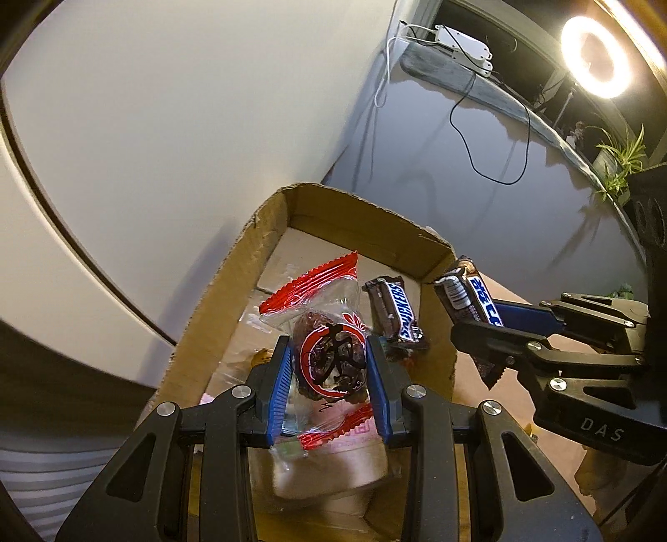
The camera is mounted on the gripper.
Is the point at (x=317, y=222) at less than 100 millimetres from the camera? Reply YES or NO. Answer: NO
Estimate depth: the date packet at (x=325, y=350). Answer in mm. Use a full sentence. Answer: As far as I can tell, the date packet at (x=325, y=350) is 102 millimetres from the camera.
What is the depth value of the point at (x=537, y=322) in mm? Use a full sentence. Answer: The estimated depth of the point at (x=537, y=322) from the camera is 111 millimetres.
